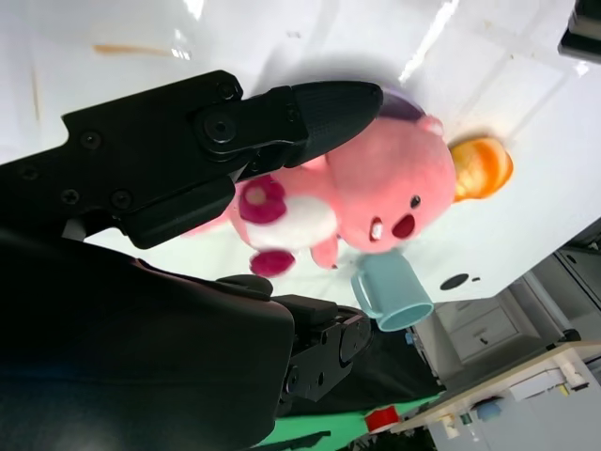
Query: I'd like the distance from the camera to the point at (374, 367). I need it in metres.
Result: 1.008 m
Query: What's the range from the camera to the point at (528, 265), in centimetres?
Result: 74.9 cm
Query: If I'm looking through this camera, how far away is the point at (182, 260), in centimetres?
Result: 41.6 cm
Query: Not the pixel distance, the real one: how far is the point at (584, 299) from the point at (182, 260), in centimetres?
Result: 205.0 cm
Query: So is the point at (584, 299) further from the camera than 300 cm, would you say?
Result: no
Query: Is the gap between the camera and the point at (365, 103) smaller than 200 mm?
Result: yes
